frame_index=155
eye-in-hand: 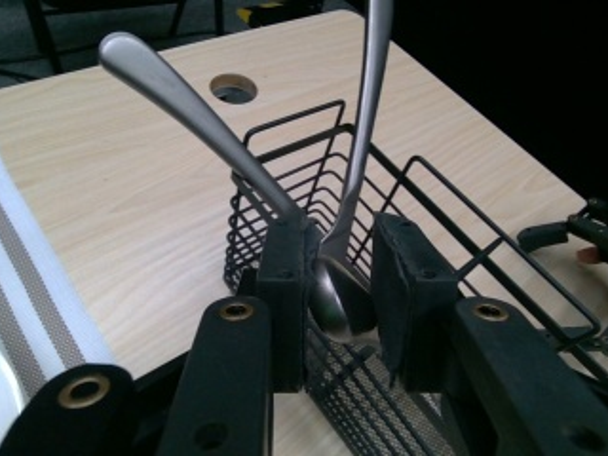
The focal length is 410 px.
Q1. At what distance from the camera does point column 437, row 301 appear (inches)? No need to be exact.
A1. 3 in

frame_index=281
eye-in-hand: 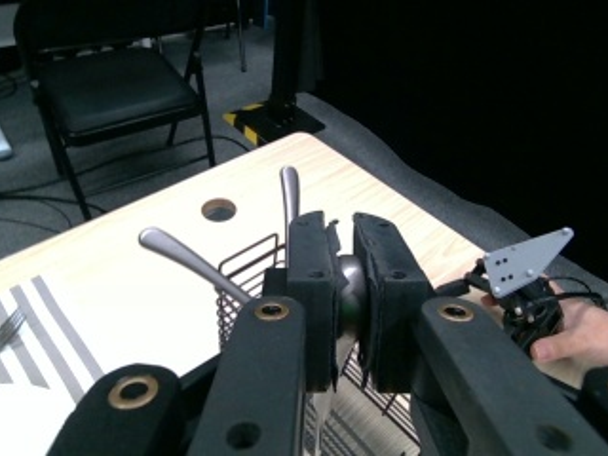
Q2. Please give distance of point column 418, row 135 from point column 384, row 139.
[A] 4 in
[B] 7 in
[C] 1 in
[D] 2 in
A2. B

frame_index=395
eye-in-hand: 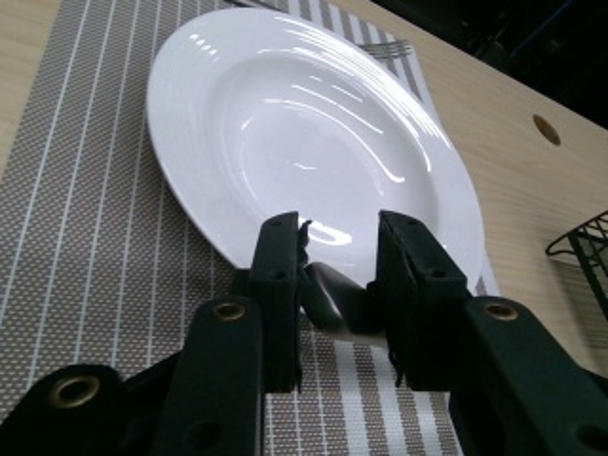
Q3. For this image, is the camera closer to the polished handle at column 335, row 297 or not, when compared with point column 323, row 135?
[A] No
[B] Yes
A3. B

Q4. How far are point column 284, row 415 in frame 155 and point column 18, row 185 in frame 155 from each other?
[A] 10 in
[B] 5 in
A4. A

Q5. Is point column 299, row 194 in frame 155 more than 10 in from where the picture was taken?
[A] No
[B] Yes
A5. B

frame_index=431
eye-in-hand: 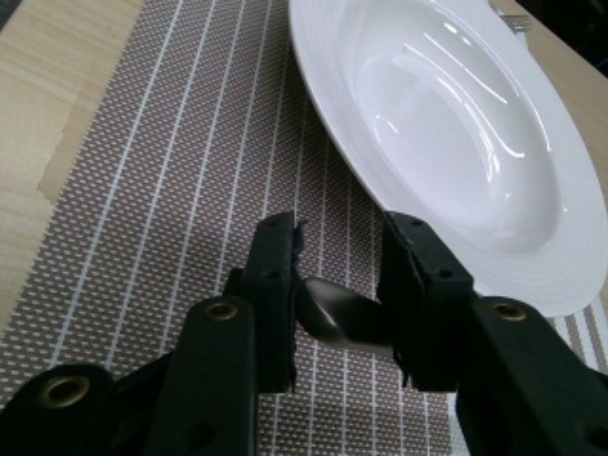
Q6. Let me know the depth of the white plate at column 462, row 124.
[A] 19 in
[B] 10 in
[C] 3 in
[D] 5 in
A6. B

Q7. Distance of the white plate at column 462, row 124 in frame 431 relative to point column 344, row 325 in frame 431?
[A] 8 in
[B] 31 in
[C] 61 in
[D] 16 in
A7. A

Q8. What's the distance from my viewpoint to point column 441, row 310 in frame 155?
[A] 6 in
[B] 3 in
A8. B

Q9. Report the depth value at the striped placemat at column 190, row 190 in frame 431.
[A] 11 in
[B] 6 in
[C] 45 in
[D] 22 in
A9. B

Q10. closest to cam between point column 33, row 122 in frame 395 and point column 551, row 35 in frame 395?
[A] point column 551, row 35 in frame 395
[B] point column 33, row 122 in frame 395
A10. B

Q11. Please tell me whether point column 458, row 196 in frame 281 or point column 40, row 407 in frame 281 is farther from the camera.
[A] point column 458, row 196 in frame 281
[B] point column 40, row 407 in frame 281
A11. A

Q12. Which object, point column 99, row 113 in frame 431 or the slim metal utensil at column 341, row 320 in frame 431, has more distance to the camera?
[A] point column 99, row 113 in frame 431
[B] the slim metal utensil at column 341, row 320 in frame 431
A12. A

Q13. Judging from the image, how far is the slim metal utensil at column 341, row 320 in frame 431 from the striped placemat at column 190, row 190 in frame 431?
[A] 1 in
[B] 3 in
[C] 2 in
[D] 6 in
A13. B

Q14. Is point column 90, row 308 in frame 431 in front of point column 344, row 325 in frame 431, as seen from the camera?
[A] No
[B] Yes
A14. A

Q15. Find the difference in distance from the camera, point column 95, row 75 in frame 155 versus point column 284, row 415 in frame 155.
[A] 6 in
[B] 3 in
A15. A

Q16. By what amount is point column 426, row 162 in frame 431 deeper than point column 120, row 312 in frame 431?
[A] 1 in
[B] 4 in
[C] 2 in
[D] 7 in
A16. B

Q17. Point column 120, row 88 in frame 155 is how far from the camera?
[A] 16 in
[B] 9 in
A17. A

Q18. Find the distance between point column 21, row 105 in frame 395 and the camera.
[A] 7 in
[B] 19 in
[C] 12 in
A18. A

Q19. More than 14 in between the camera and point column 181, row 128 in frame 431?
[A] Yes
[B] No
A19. B

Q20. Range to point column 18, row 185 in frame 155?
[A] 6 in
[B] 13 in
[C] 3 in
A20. B

